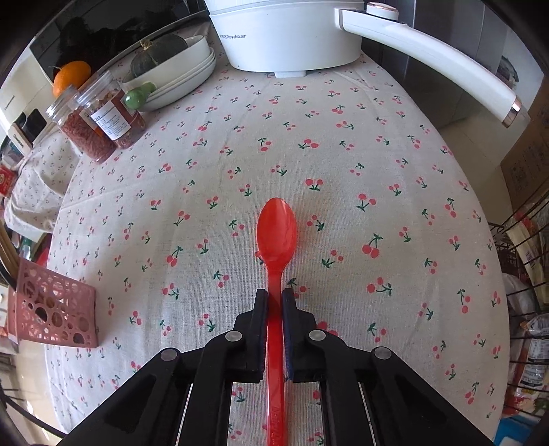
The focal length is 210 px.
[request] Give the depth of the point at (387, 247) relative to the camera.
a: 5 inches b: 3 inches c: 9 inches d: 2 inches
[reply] a
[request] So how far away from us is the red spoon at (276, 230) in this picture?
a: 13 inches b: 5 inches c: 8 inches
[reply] b
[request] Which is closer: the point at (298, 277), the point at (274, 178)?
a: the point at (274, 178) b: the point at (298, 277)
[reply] b
